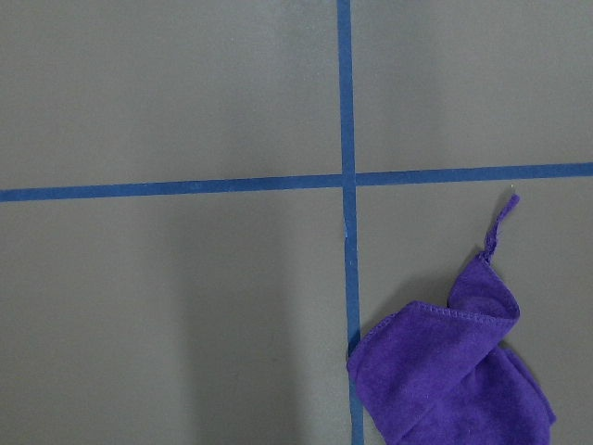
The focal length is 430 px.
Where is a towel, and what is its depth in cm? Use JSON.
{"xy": [454, 380], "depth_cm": 29.6}
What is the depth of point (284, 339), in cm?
33.6
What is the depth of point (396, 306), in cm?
32.9
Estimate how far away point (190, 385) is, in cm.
34.3
